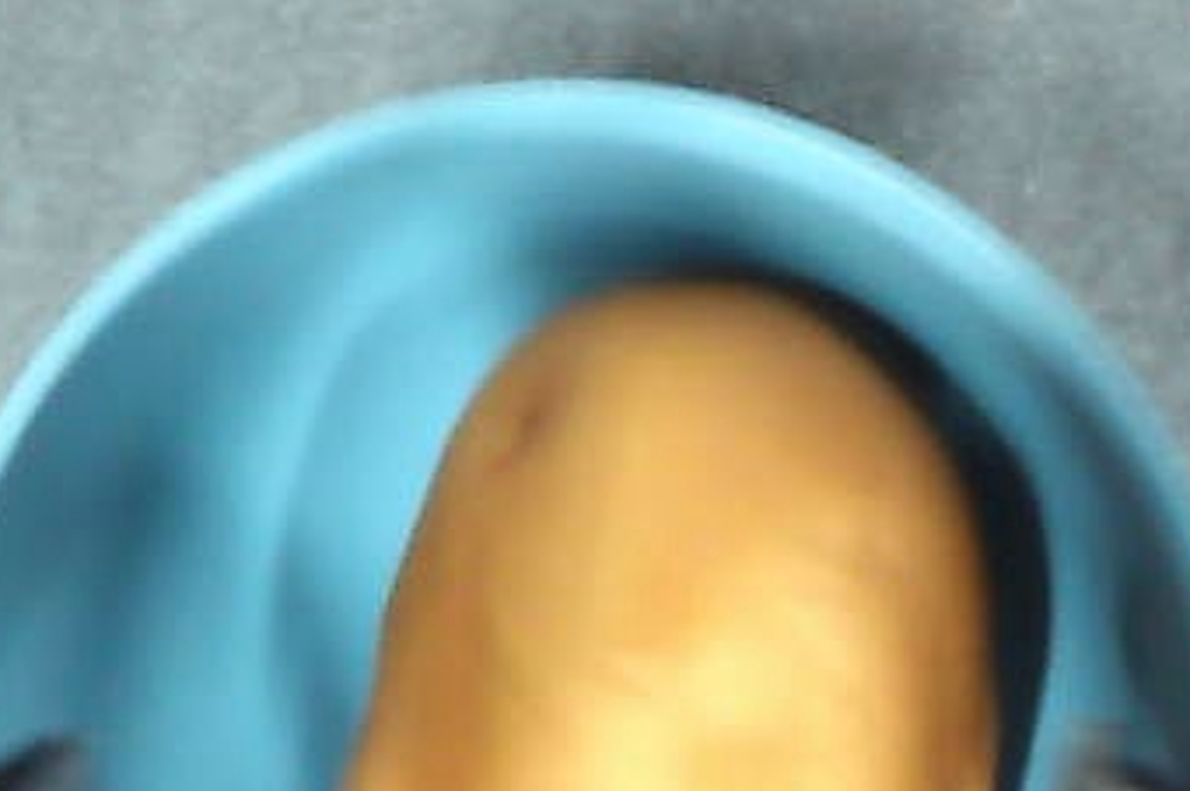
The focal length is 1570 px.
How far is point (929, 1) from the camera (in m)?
0.189
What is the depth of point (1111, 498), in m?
0.143
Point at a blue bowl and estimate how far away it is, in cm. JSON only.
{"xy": [148, 684], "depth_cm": 17.7}
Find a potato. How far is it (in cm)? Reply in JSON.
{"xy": [673, 754], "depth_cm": 13.4}
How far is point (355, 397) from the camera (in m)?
0.183
